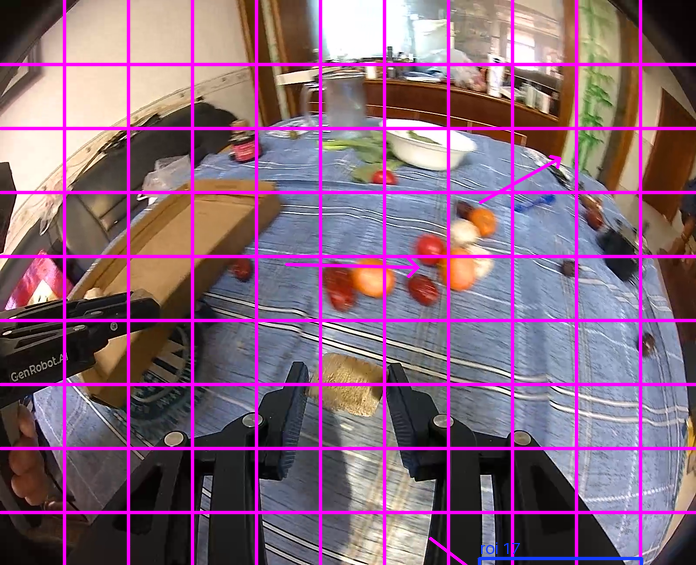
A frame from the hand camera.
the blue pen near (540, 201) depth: 0.30 m.
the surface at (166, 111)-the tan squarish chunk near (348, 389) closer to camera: The tan squarish chunk near (348, 389).
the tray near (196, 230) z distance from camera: 0.32 m.
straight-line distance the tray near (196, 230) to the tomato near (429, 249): 0.30 m.
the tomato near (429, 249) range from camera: 0.23 m.
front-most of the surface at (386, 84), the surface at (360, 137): The surface at (360, 137).
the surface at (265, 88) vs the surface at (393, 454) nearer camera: The surface at (393, 454).
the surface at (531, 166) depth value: 0.38 m.
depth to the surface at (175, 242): 0.31 m.
